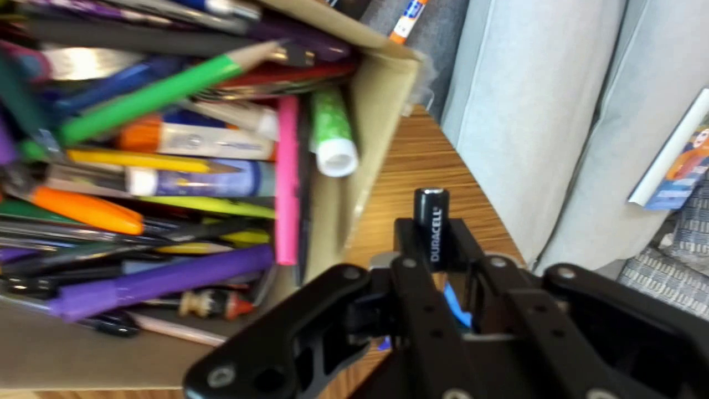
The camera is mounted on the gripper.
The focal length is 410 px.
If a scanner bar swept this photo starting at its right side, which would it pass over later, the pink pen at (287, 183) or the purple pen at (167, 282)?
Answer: the purple pen
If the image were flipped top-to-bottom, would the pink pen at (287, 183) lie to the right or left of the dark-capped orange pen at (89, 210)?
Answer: right
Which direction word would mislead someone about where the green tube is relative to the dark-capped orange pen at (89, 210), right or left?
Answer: left
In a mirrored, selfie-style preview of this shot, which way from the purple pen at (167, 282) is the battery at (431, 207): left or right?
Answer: left
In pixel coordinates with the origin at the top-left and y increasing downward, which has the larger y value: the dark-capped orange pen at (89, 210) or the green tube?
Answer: the dark-capped orange pen
